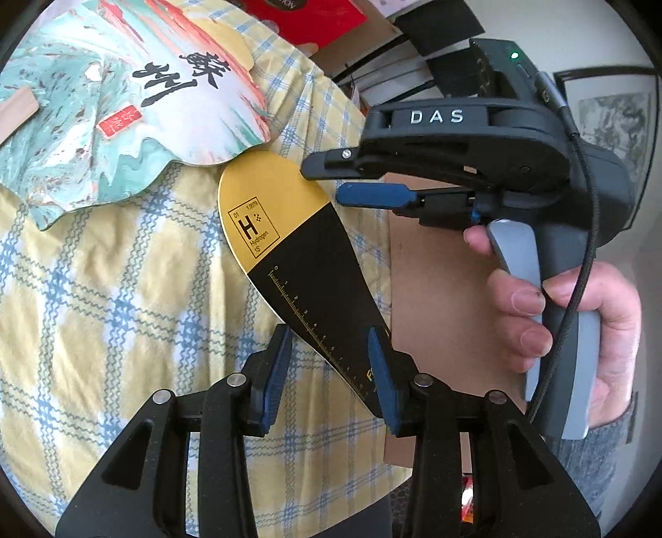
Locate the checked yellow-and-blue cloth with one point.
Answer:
(103, 311)

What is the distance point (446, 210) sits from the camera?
169 millimetres

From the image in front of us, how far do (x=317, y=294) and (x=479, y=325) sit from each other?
133mm

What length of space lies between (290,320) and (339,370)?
49mm

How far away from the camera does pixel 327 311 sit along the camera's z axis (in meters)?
0.156

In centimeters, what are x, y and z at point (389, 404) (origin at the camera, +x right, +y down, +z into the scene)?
(2.0, 4.3, 7.1)

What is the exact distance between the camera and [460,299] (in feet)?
0.635

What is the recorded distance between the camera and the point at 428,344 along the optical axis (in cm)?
20.0

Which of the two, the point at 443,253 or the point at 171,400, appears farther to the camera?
the point at 443,253

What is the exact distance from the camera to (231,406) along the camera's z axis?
0.202 feet

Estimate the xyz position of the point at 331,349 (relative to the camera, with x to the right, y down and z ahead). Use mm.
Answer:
(2, 50, 153)

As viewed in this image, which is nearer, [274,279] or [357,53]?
[274,279]

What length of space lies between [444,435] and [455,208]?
0.515 feet

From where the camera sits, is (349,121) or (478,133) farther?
(349,121)

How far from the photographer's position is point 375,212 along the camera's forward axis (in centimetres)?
24.8

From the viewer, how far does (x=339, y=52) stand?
18.11 inches

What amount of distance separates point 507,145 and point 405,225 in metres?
0.180

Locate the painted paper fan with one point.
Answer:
[123,103]

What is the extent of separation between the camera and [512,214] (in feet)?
0.338

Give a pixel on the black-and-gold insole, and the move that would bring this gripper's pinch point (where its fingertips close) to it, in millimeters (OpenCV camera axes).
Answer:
(286, 265), offset (-23, -36, 9)
